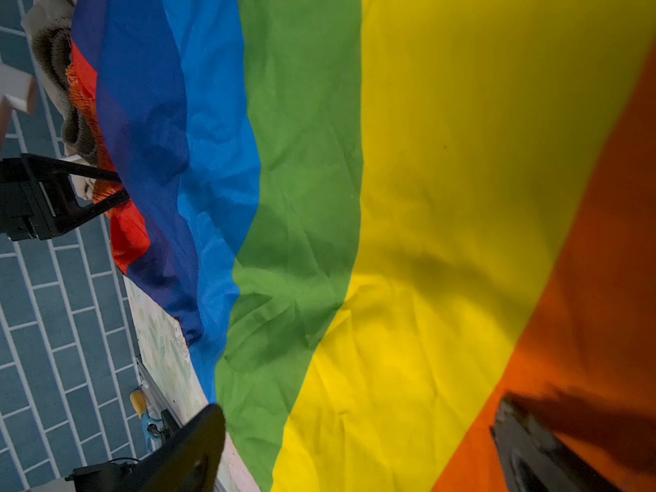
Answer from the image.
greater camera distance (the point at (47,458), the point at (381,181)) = point at (47,458)
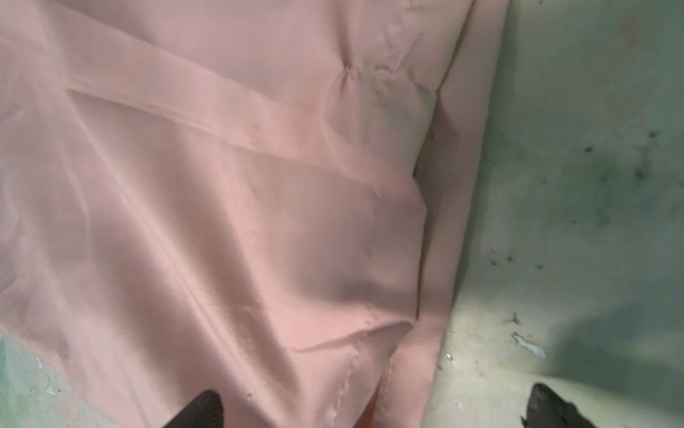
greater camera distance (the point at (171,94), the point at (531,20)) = point at (171,94)
